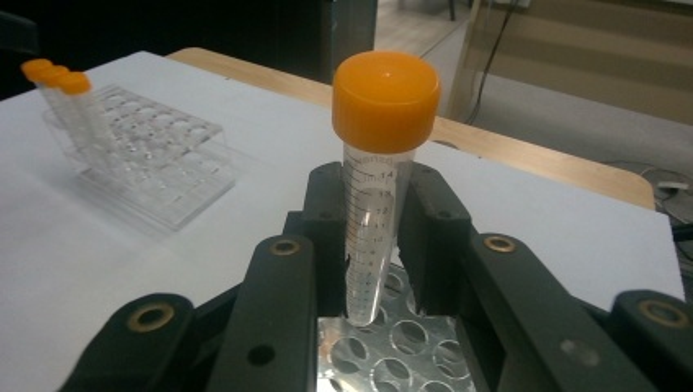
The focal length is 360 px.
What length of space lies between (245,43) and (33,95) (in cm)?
114.5

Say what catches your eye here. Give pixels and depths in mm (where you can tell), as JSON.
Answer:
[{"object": "clear rack", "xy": [156, 154]}, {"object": "metal rack", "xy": [384, 351], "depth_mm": 180}, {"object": "clear tube", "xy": [384, 102]}]

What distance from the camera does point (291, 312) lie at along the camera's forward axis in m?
0.06

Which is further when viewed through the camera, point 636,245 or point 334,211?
point 636,245

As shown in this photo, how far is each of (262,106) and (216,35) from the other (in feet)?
3.48

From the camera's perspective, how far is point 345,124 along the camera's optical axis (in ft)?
0.23

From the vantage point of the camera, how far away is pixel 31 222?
328 millimetres

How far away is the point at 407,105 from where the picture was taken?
64mm

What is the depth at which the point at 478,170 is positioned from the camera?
415 millimetres

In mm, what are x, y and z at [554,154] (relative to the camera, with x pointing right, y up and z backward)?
(285, 56, -482)

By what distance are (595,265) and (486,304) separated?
0.33 m

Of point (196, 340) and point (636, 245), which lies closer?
point (196, 340)

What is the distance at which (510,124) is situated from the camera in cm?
187.2

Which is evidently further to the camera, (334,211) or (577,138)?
(577,138)

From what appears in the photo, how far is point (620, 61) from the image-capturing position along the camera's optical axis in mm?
1237

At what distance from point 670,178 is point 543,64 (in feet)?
2.75

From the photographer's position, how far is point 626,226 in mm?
357

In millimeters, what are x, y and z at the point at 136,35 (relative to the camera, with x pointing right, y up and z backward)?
(-623, 478, -1047)
